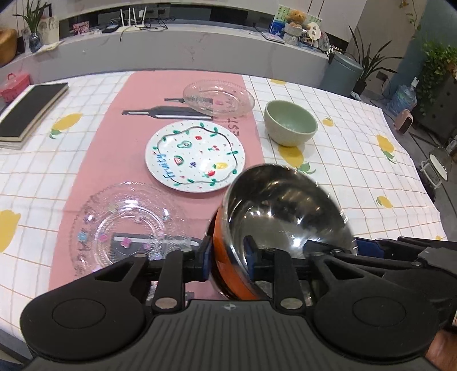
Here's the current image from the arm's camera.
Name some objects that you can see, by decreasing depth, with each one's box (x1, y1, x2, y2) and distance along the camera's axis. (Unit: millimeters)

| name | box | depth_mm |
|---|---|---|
| green potted plant | [349, 26, 403, 95] | 1336 |
| gray trash can | [320, 53, 363, 97] | 1253 |
| teddy bear | [287, 9, 306, 27] | 1164 |
| clear glass plate | [183, 80, 255, 118] | 429 |
| light green bowl | [264, 100, 318, 147] | 393 |
| white patterned plate | [145, 120, 245, 193] | 317 |
| clear glass plate | [69, 182, 190, 277] | 237 |

